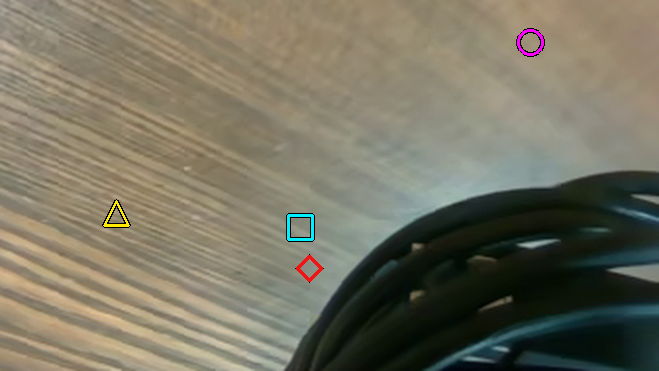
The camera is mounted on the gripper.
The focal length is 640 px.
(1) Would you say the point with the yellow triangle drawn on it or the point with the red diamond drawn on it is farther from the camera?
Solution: point with the red diamond drawn on it
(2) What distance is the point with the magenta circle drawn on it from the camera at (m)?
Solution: 0.222
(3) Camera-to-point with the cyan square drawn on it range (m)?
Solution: 0.205
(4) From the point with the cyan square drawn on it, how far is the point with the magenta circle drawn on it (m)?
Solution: 0.102
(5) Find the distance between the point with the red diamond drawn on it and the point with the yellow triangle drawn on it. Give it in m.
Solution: 0.064
